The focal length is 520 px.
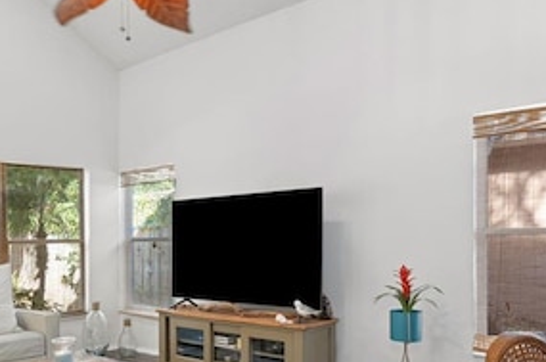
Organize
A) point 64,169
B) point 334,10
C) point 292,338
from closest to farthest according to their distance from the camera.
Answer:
point 292,338 → point 334,10 → point 64,169

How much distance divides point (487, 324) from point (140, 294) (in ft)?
11.5

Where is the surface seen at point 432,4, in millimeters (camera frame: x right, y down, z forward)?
(1079, -1196, 4025)

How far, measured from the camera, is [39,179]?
5.15 metres

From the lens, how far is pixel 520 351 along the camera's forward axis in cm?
288

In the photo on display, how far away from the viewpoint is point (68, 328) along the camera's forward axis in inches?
202

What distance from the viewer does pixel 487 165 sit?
3738 millimetres

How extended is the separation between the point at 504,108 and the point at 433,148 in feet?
1.60

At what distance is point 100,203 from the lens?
18.4ft

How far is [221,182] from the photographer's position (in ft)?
16.3

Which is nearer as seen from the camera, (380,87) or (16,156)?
(380,87)

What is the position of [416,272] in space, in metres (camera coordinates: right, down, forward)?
(1.01, 0.68, 3.85)

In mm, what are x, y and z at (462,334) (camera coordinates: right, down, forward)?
(1279, 1069, 3653)

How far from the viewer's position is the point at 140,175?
568 cm

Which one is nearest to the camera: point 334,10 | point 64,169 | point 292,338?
point 292,338

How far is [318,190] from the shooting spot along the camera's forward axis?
4.05m

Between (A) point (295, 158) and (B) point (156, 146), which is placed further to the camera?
(B) point (156, 146)

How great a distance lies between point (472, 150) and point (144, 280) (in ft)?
11.6

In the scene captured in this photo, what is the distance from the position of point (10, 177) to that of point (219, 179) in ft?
6.68

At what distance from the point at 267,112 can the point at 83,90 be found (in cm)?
215

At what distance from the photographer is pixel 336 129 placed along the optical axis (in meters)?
4.33

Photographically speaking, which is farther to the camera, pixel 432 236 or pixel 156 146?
pixel 156 146

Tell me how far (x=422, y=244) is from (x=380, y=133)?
2.92 ft
